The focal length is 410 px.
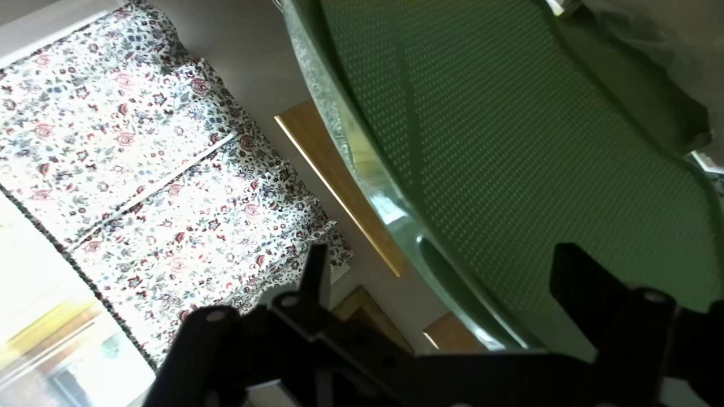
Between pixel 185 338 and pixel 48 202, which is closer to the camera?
pixel 185 338

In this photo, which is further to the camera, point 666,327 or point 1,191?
point 1,191

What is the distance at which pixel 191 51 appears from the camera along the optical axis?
1392 mm

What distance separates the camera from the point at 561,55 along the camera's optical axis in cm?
24.1

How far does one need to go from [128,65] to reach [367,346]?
1.524 meters

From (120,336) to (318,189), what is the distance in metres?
0.790

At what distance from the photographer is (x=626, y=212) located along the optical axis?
214mm

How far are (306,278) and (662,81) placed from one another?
24.0 cm

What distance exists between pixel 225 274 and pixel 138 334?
29.2 cm

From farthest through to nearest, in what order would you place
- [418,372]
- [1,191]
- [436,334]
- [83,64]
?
[83,64] → [1,191] → [436,334] → [418,372]

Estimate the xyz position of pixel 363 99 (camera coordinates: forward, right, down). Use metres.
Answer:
(0.159, 0.000, -0.041)

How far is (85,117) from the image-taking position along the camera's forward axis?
126.4 centimetres

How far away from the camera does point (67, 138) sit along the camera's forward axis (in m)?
1.241

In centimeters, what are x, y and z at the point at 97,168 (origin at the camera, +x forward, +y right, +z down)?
(125.7, -80.6, -11.5)

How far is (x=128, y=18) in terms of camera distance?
134.3 cm

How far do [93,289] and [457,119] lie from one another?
1.348 metres

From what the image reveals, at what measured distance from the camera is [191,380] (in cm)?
8.6

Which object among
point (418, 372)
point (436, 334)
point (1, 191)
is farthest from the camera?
point (1, 191)

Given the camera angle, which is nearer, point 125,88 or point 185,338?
point 185,338

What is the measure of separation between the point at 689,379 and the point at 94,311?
5.042ft

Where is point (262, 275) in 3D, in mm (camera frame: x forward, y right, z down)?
(1358, -332, 224)

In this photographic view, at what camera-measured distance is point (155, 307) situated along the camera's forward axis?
1.254 metres

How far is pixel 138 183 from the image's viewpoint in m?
1.291
